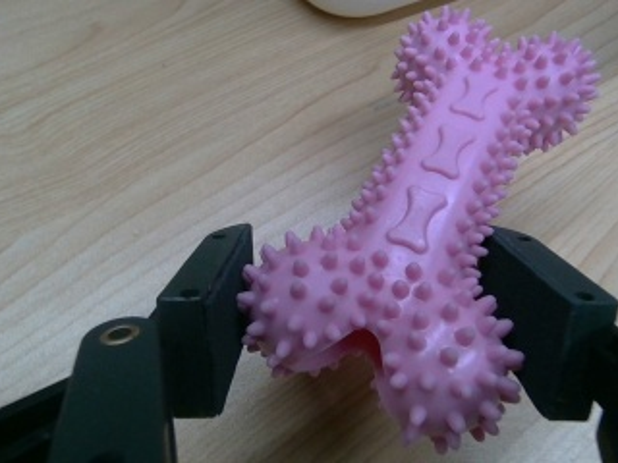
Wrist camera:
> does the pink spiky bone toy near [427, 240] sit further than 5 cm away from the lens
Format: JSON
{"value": true}
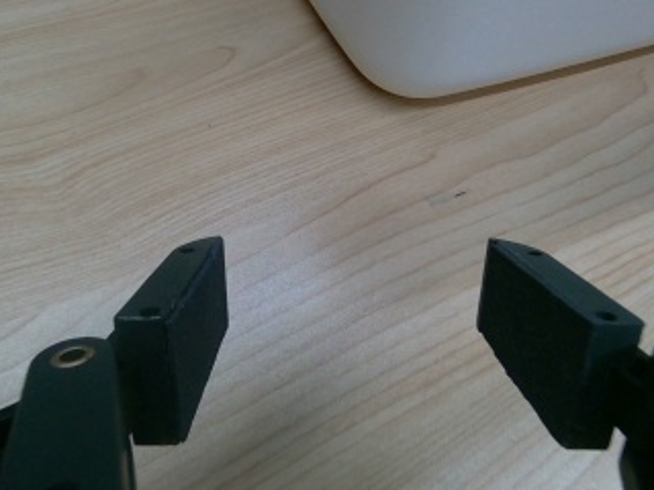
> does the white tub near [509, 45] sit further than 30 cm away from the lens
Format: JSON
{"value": false}
